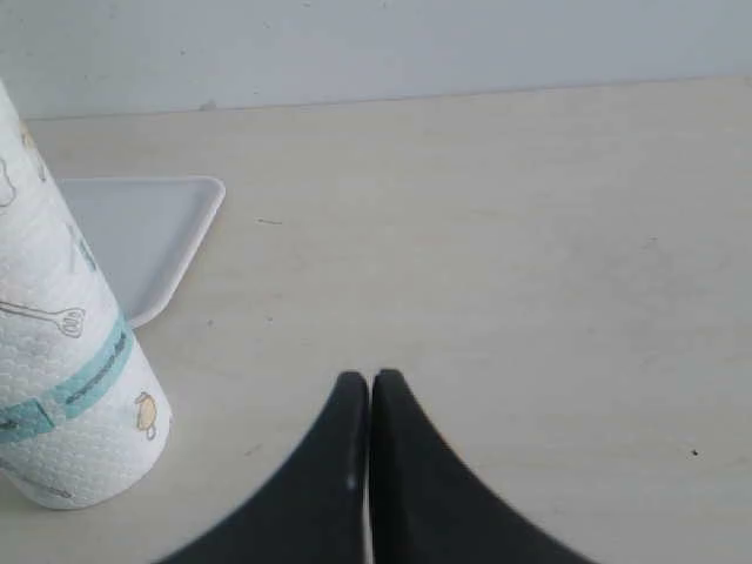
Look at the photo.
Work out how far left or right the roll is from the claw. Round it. Left: 0.12 m
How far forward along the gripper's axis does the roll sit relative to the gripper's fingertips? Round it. 0.12 m
